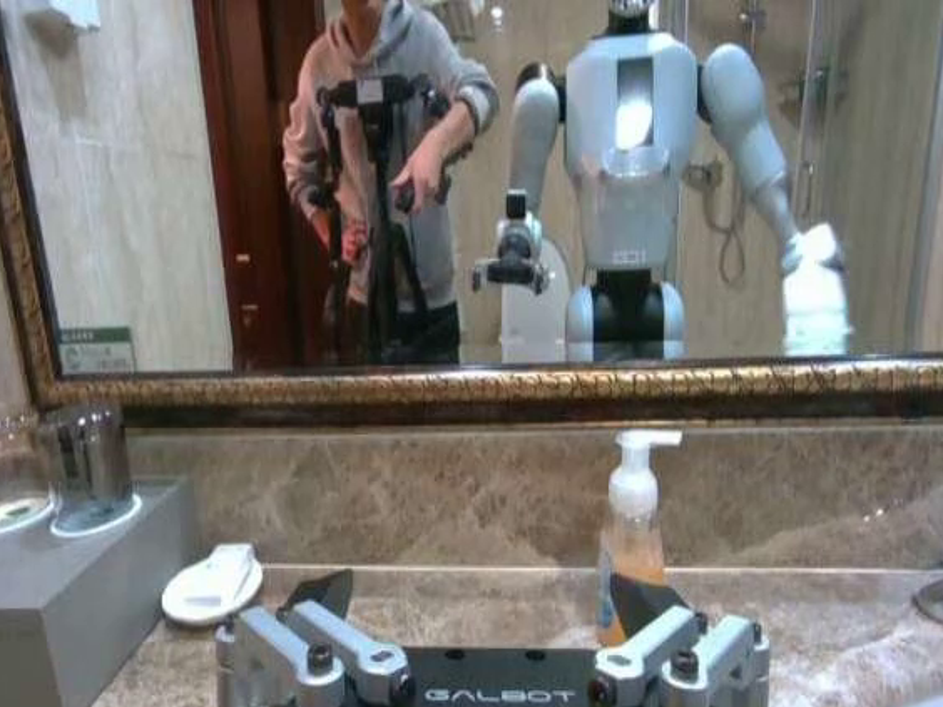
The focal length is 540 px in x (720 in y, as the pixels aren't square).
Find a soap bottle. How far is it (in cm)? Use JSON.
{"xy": [632, 547], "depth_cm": 40.7}
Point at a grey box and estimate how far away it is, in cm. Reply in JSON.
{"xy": [30, 619], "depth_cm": 37.6}
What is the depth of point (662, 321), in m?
1.01
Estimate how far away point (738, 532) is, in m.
0.50
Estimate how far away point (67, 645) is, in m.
0.39
